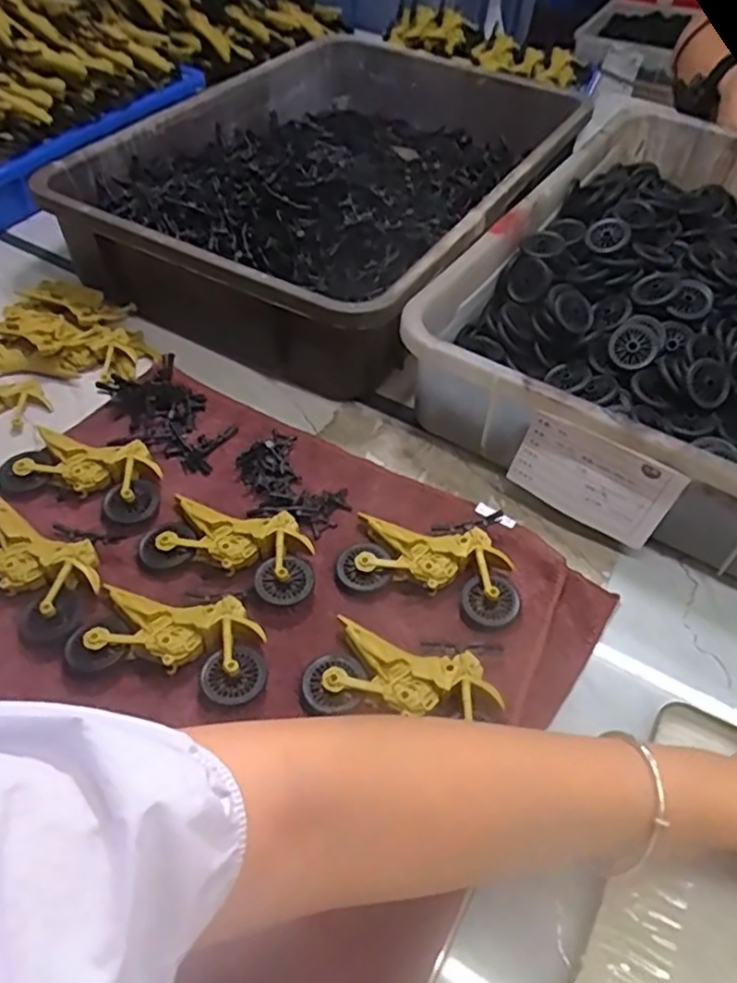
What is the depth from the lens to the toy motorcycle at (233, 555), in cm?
44.9
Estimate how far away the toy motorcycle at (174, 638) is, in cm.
40.5
